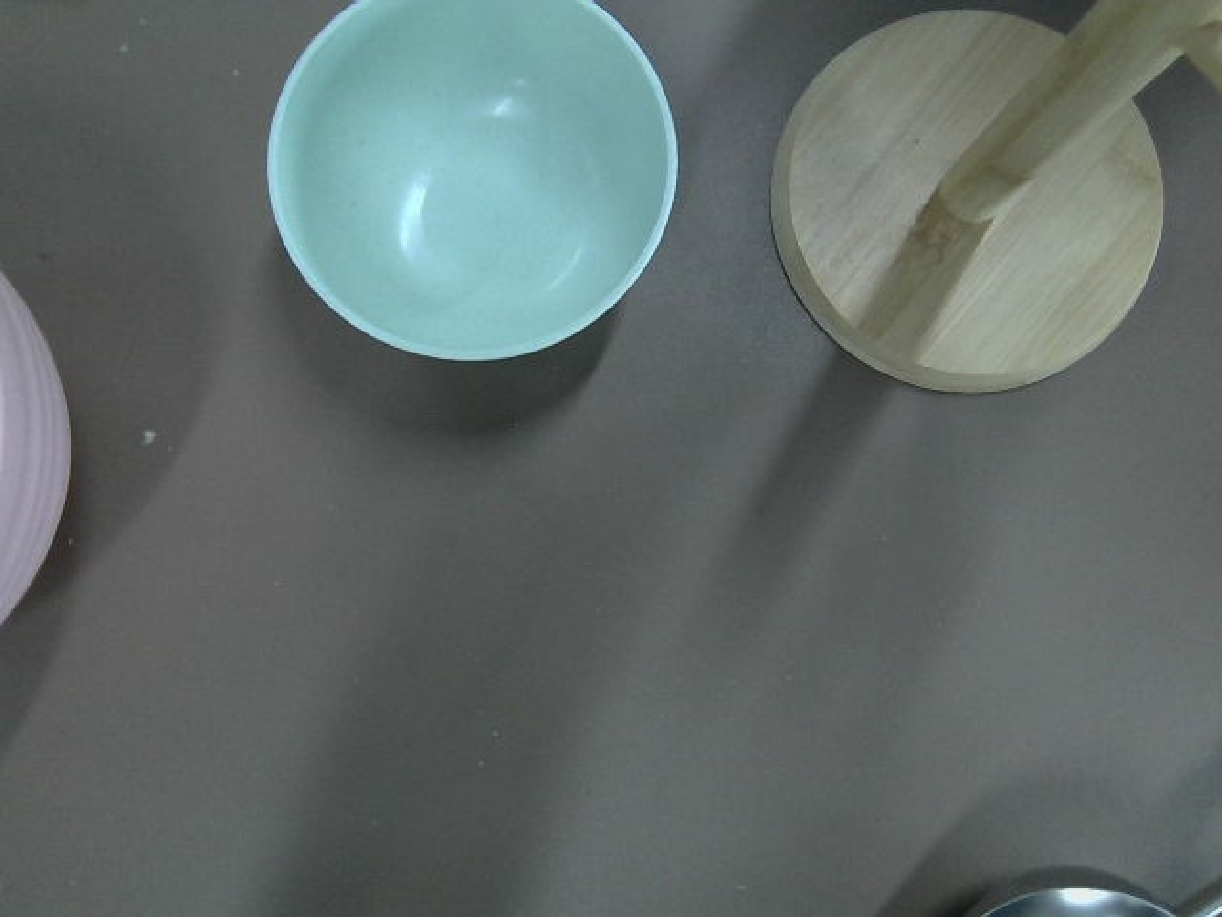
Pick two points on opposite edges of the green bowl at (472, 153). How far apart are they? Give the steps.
True size ≈ 13.4 cm
Edges: (270, 179), (674, 179)
Size in the image = 674 − 270 = 404 px
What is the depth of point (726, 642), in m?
0.33
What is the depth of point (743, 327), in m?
0.34
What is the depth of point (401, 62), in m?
0.32
